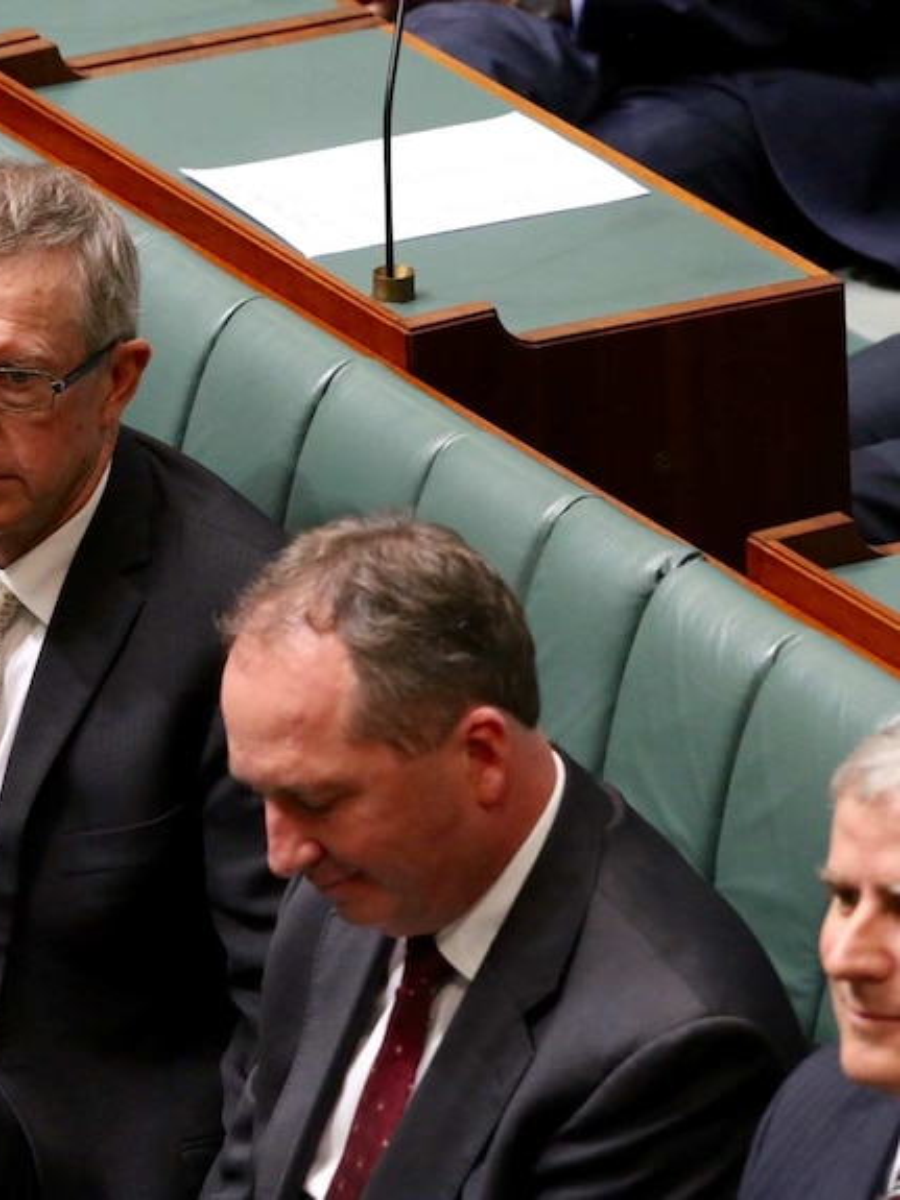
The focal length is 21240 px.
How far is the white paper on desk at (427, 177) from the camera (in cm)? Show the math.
Endpoints: (182, 171), (645, 194)
Real span ~ 26.8 cm
Apparent span = sqrt((645 - 182)**2 + (194 - 171)**2) = 464 px
Distance from the camera = focal length * real span / apparent span = 21240 * 26.8 / 464 = 1226.8 cm
